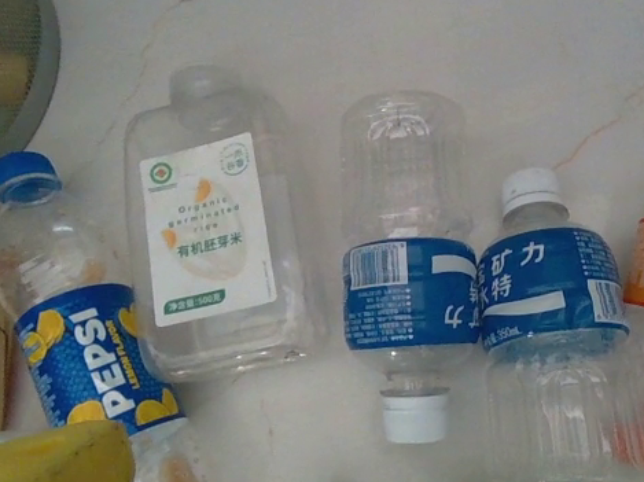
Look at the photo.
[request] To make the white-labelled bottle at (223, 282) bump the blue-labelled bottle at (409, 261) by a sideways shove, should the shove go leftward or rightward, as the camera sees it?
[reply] Rightward.
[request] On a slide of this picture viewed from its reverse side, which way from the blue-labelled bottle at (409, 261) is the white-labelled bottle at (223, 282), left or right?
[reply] Right.
